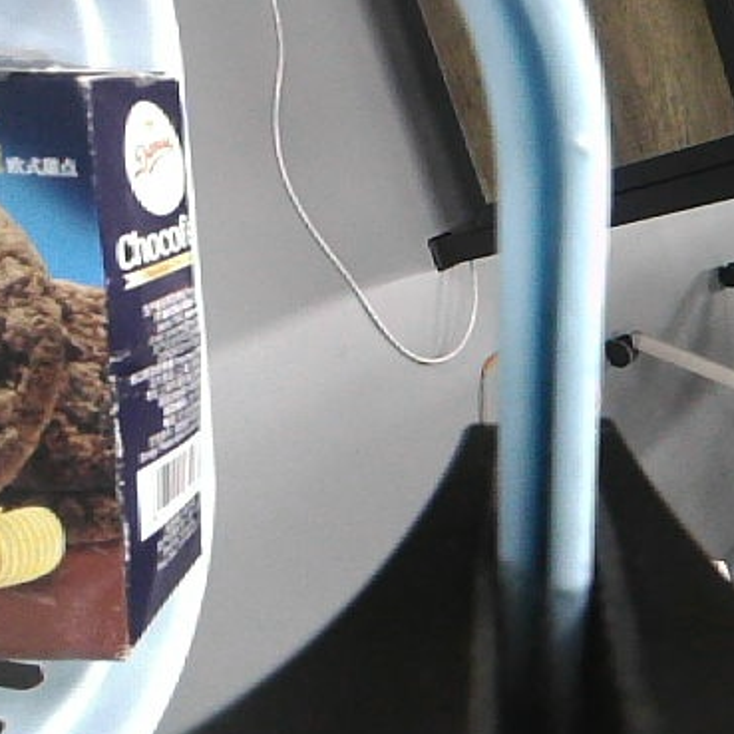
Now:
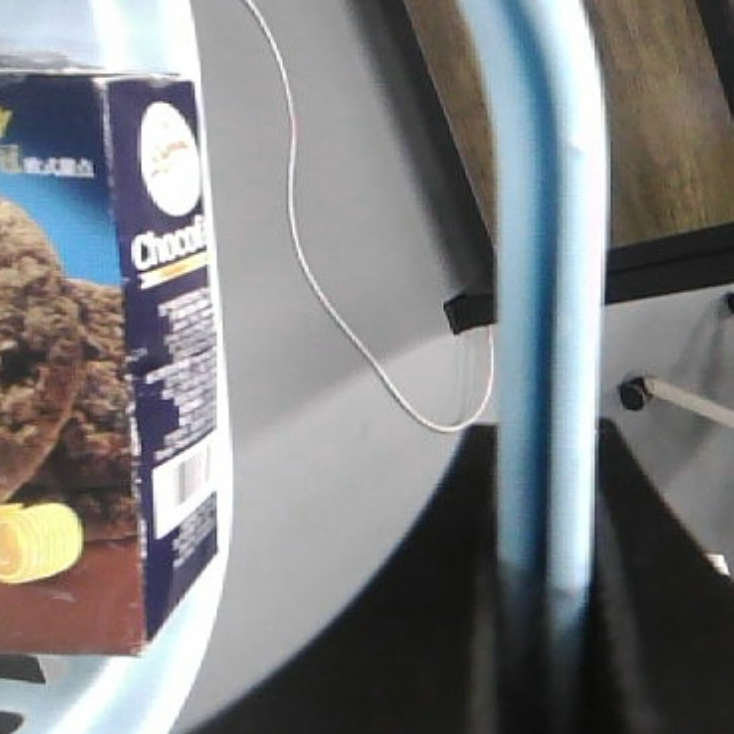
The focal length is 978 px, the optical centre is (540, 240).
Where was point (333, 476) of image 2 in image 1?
[311, 394]
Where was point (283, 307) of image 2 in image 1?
[267, 223]
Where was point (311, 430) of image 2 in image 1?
[291, 347]
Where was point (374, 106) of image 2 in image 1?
[366, 41]
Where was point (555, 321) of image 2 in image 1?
moved
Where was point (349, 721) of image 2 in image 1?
on the gripper
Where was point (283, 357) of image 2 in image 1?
[265, 272]
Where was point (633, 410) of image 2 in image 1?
[619, 367]
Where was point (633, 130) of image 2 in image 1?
[617, 51]
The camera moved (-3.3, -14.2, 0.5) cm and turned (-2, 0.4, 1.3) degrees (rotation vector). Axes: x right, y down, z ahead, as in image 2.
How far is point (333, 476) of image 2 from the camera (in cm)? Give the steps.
Match in image 1: (311, 394)
Lens distortion: small
Without the rotation = (311, 394) rotated by (2, -0.4, -1.3) degrees = (308, 365)
Disparity in y = 365 - 476 = -111 px
Pixels from centre = 365 - 240 = 125 px
Depth = (focal length × move down - pixels from centre × move ahead) / disparity = (978 × (-14.2) - 125 × 0.5) / (-111) = (-13887.6 - 62.5) / (-111) = -13950.1 / (-111) = 125.7 cm
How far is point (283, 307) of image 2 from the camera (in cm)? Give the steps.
Match in image 1: (267, 223)
Lens distortion: small
Without the rotation = (267, 223) rotated by (2, -0.4, -1.3) degrees = (259, 195)
Disparity in y = 195 - 307 = -112 px
Pixels from centre = 195 - 240 = -45 px
Depth = (focal length × move down - pixels from centre × move ahead) / disparity = (978 × (-14.2) - (-45) × 0.5) / (-112) = (-13887.6 - (-22.5)) / (-112) = -13865.1 / (-112) = 123.8 cm
